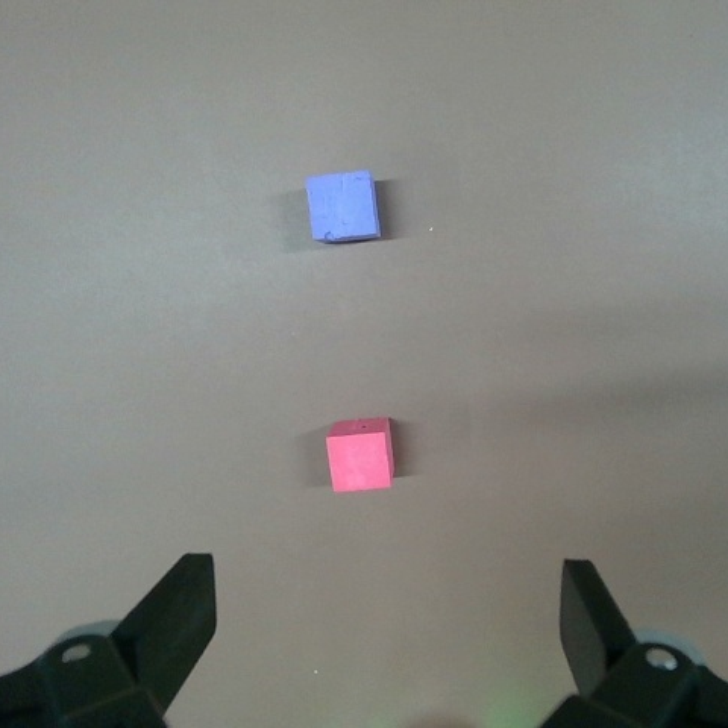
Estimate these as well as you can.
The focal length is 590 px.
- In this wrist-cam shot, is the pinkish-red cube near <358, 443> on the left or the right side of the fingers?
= left
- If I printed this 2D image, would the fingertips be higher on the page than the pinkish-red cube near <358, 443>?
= no
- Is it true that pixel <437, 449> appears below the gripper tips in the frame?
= no
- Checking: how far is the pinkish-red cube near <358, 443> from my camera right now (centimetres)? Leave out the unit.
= 59.0
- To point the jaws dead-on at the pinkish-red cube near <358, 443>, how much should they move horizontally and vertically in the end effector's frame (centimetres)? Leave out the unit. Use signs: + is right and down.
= (-5.8, 4.8)
